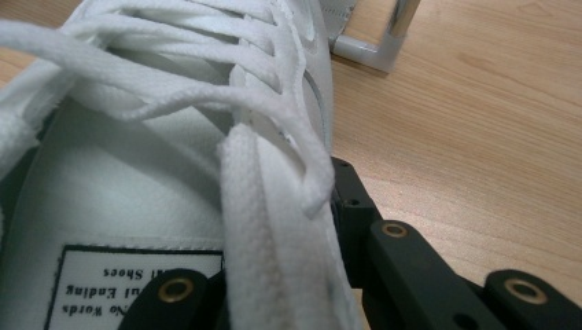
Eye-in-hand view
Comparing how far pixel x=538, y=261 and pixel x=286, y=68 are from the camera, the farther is pixel x=538, y=261.
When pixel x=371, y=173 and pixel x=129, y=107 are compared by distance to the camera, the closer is pixel x=129, y=107.
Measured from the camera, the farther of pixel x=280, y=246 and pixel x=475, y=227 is pixel x=475, y=227.
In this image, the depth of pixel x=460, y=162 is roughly 15.8 centimetres.
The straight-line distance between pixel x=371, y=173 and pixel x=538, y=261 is 8.9 centimetres.
